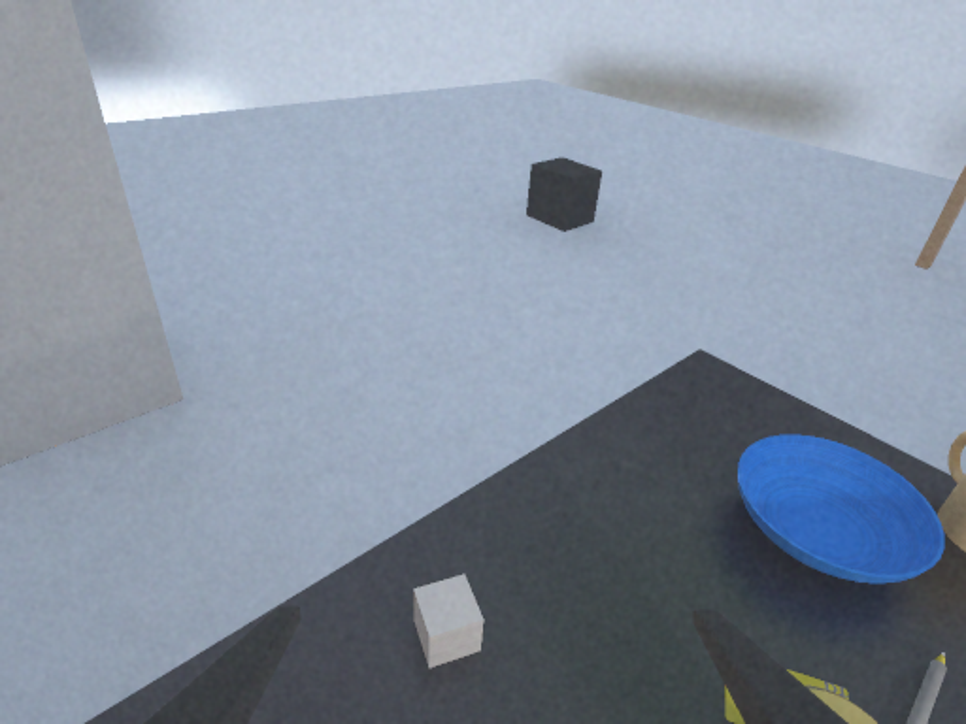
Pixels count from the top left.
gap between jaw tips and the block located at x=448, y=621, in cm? around 30.3 centimetres
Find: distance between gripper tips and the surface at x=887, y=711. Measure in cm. around 44.3 centimetres
